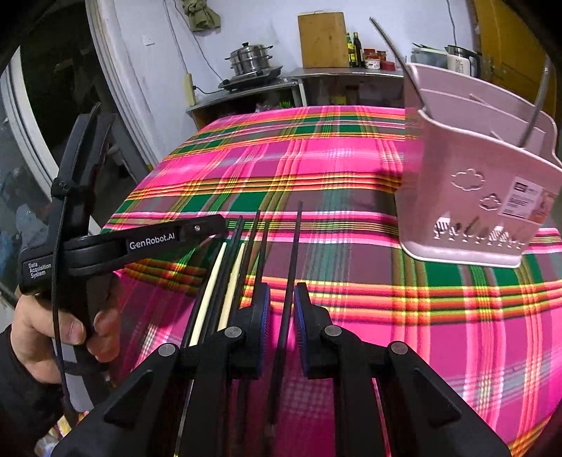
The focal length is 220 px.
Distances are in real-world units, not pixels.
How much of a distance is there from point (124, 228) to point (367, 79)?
1.508 metres

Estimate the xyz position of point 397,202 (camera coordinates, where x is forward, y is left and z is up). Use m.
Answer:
(0.195, -0.120, 0.035)

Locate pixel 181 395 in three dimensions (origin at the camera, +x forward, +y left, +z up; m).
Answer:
(0.052, 0.033, -0.053)

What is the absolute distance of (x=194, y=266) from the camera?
0.654ft

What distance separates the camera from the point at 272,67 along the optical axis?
104.9 centimetres

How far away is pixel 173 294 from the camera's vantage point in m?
0.183

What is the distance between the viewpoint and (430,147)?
0.095 m

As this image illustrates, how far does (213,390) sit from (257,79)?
4.283 feet

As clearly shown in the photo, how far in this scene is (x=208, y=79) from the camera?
1233 mm

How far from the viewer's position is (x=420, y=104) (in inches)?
3.67

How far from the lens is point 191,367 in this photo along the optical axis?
0.061 metres

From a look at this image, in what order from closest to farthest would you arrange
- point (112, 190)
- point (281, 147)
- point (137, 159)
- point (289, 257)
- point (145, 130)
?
point (289, 257)
point (281, 147)
point (145, 130)
point (137, 159)
point (112, 190)

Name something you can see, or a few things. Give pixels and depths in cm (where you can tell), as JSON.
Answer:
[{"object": "pink utensil holder", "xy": [484, 196]}, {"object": "plaid tablecloth", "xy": [351, 183], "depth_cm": 22.9}]

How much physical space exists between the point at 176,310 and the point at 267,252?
0.100 metres

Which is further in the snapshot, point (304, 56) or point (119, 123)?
point (119, 123)

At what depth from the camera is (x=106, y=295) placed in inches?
4.38

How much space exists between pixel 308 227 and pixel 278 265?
47mm

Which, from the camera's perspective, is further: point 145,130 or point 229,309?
point 145,130
